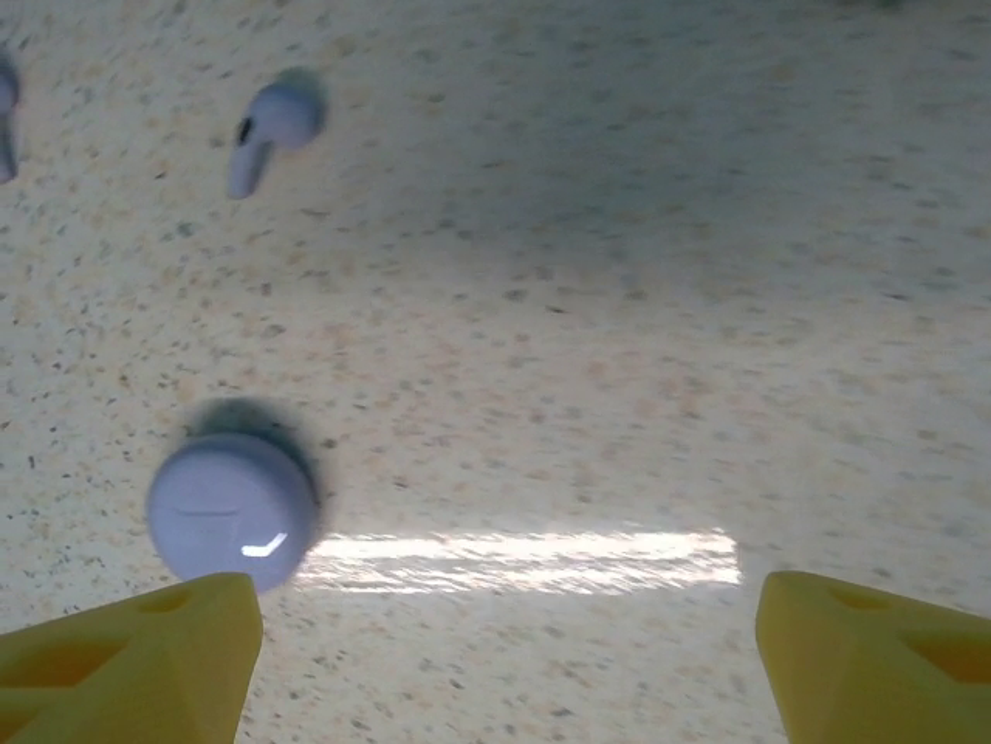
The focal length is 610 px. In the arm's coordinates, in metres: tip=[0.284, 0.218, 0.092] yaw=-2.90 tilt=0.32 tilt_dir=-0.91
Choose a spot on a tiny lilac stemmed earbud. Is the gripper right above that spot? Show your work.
Tiny lilac stemmed earbud: pixel (284, 117)
Where the gripper would land: (544, 453)
Offset right in the picture ≈ -0.064 m
Offset up in the picture ≈ 0.090 m
Picture right, in the arm's axes = (cos(yaw), sin(yaw)) = (cos(-2.90), sin(-2.90)) = (-0.971, -0.239)
Picture up, in the arm's axes = (-sin(yaw), cos(yaw)) = (0.239, -0.971)
Move = offset right × picture right + offset up × picture up = -0.064 × (-0.971, -0.239) + 0.090 × (0.239, -0.971) = (0.084, -0.072) m
New position = tip + move = (0.284, 0.218) + (0.084, -0.072) = (0.368, 0.146) m
Distance to move = √(0.084² + (-0.072)²) = 0.111 m
Lined up (within 0.02 m)? 0.111 ≥ 0.02, so no
